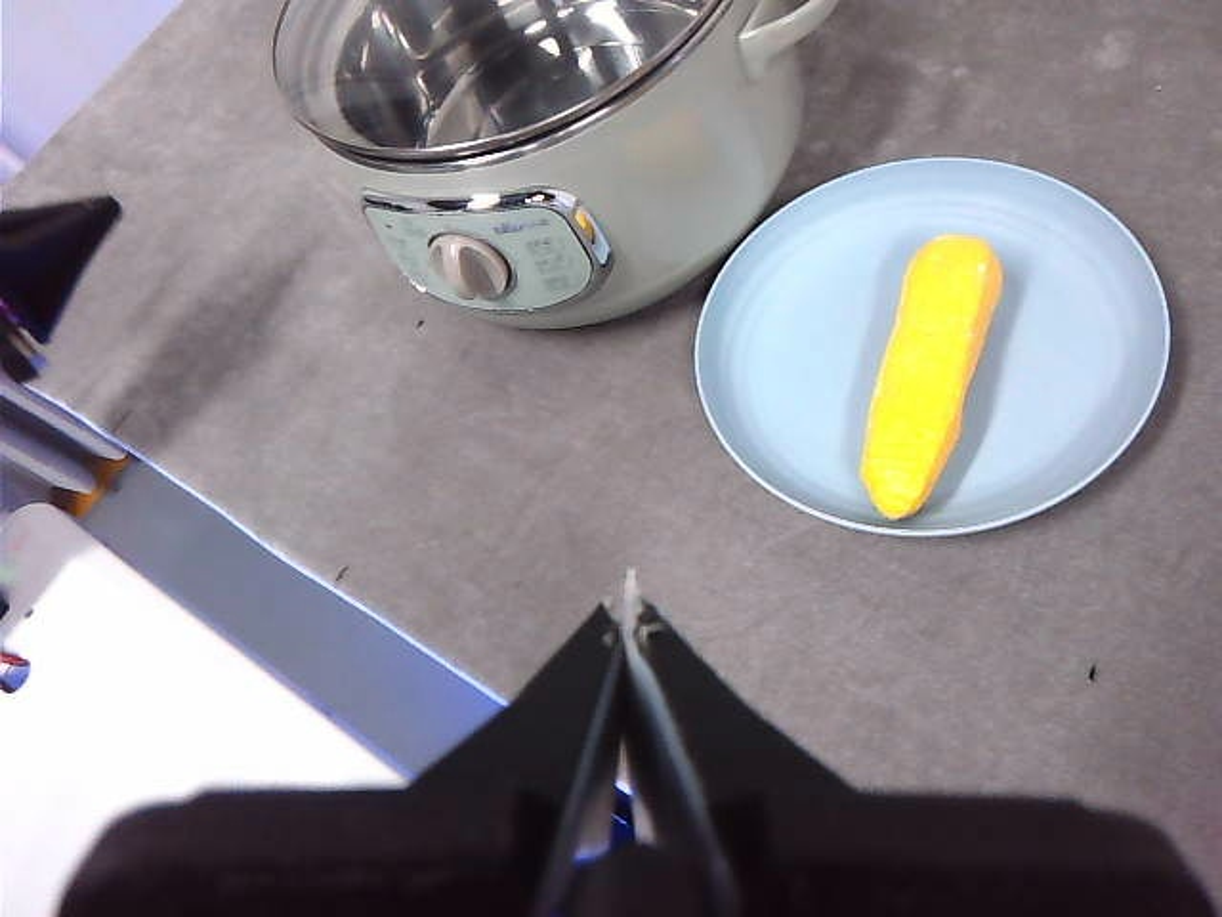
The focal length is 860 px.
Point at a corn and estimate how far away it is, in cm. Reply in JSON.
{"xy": [930, 373], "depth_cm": 35.9}
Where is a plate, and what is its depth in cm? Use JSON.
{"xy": [764, 363], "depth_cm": 42.2}
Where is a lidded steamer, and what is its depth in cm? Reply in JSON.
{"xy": [688, 172], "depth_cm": 38.4}
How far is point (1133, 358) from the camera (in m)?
0.362
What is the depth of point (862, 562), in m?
0.369
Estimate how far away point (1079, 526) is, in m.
0.348
